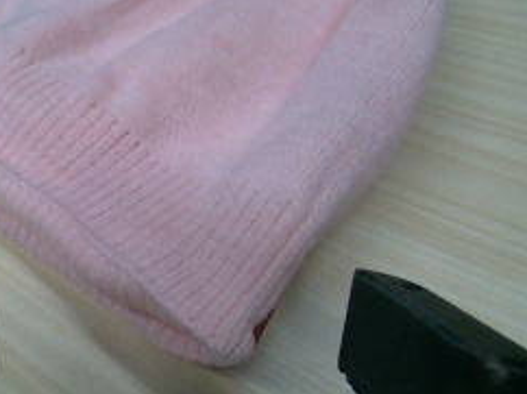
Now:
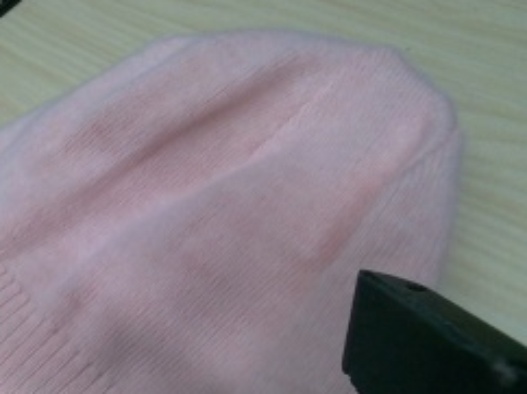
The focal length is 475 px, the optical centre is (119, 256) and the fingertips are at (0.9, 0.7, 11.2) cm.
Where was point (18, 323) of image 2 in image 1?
[57, 101]
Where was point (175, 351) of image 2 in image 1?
[206, 122]
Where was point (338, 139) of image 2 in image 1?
out of view
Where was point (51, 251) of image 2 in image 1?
[80, 57]
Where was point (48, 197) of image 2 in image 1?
[78, 8]
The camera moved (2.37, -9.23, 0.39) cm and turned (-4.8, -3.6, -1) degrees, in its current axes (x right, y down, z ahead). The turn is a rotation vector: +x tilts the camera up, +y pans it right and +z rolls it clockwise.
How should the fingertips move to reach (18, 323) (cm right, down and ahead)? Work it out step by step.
Match in image 1: (57, 101)
Lens distortion: small
Corrected for the turn = (57, 101) rotated by (4.8, 3.6, 1) degrees = (89, 56)
Shift in y = 56 - 323 = -267 px
Pixels from centre = 56 - 256 = -200 px
Depth = (focal length * move down - pixels from centre * move ahead) / shift = (475 * (-9.23) - (-200) * 0.39) / (-267) = (-4384.25 - (-78)) / (-267) = -4306.25 / (-267) = 16.1 cm
Right of the camera = (x - centre x) * depth / focal length = (18 - 119) * 16.1 / 475 = -3.4 cm
Down from the camera = (y - centre y) * depth / focal length = (323 - 256) * 16.1 / 475 = 2.3 cm
Offset = (right, down, depth) - fingertips = (-3.4, 2.3, 16.1) - (0.9, 0.7, 11.2) = (-4.3, 1.6, 4.9) cm
If I closed now, would that point be between the fingertips? no
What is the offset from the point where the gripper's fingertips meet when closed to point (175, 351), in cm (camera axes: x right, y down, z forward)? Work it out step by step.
Match in image 1: (206, 122)
Lens distortion: small
Corrected for the turn = (206, 122) rotated by (4.8, 3.6, 1) degrees = (243, 78)
Shift in y = 78 - 351 = -273 px
Pixels from centre = 78 - 256 = -178 px
Depth = (focal length * move down - pixels from centre * move ahead) / shift = (475 * (-9.23) - (-178) * 0.39) / (-273) = (-4384.25 - (-69.42)) / (-273) = -4314.83 / (-273) = 15.8 cm
Right of the camera = (x - centre x) * depth / focal length = (175 - 119) * 15.8 / 475 = 1.9 cm
Down from the camera = (y - centre y) * depth / focal length = (351 - 256) * 15.8 / 475 = 3.2 cm
Offset = (right, down, depth) - fingertips = (1.9, 3.2, 15.8) - (0.9, 0.7, 11.2) = (1.0, 2.5, 4.6) cm
If I closed now, would that point be between the fingertips? no
